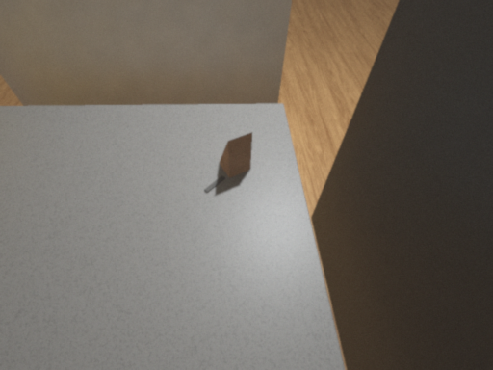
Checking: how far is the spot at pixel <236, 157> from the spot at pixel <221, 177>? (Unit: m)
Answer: 0.08
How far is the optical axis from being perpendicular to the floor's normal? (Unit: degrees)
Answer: 51
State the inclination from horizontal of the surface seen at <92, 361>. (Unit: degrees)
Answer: 0
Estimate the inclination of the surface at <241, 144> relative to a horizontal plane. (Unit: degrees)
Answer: 90
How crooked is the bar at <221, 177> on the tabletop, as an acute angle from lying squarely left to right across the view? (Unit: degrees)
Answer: 49
